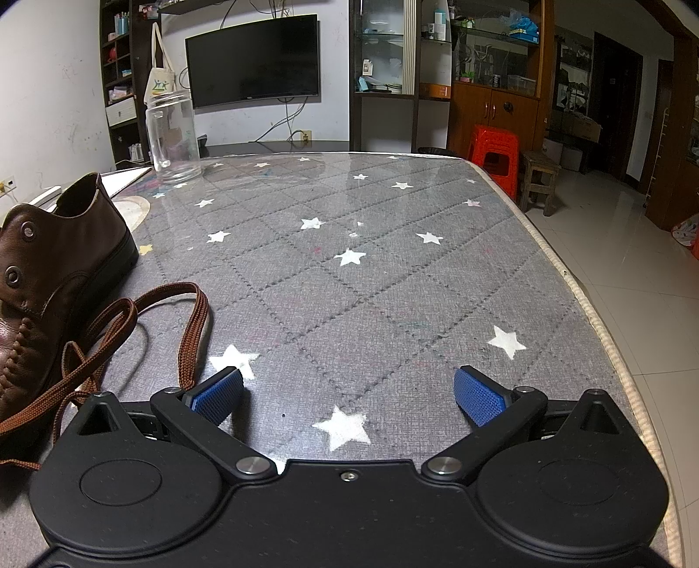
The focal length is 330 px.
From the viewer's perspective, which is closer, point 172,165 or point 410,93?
point 172,165

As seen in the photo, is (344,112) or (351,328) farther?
(344,112)

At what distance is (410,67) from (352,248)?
1733 millimetres

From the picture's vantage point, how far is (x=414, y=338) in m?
0.175

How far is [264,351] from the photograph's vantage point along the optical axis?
16.6cm

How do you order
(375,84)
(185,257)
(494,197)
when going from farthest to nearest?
(375,84)
(494,197)
(185,257)

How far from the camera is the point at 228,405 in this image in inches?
4.41

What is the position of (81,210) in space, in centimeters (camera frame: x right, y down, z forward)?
(-22.8, -6.8, 20.0)

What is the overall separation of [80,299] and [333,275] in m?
0.179

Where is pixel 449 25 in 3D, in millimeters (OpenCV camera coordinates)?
(602, -1620, 1435)

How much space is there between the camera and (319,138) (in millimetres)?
2128

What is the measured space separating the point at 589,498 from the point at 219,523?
0.064m

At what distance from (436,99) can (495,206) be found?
174.1 cm

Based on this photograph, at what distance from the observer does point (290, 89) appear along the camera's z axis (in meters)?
1.905

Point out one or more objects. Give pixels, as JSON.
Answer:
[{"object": "brown leather shoe", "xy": [48, 279]}]

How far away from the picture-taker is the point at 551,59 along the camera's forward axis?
151.3 centimetres

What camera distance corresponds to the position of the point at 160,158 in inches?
15.54

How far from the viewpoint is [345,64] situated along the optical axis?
1.795 m
